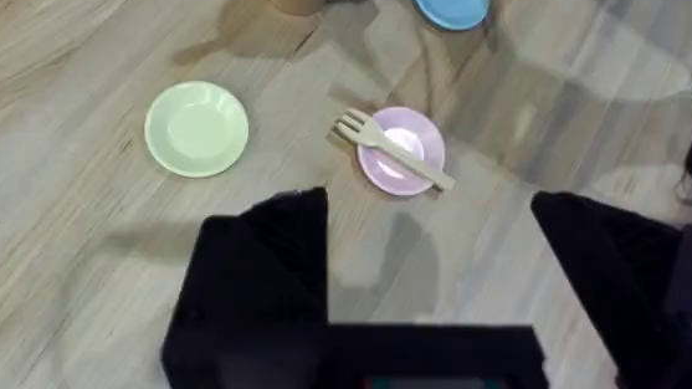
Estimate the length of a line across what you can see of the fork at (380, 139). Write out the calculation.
Actual size ≈ 11.8 cm
Edge pixels: (340, 117), (454, 179)
Size in the image = √((454 - 340)² + (179 - 117)²) = 130 px
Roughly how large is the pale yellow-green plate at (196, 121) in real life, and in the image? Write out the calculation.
Actual size ≈ 7.8 cm
Edge pixels: (145, 129), (247, 129)
Size in the image = 247 - 145 = 102 px
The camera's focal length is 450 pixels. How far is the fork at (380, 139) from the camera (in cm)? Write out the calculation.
Depth = focal length · actual size / size in the image = 450 · 11.8 / 130 = 40.8 cm
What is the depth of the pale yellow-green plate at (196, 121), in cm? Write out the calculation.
Depth = focal length · actual size / size in the image = 450 · 7.8 / 102 = 34.4 cm
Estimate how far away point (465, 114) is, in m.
0.424
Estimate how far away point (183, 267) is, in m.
0.344
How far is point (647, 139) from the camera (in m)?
0.464
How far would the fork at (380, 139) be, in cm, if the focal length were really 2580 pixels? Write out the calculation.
Depth = focal length · actual size / size in the image = 2580 · 11.8 / 130 = 234.2 cm
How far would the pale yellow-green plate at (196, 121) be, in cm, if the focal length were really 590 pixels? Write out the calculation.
Depth = focal length · actual size / size in the image = 590 · 7.8 / 102 = 45.1 cm
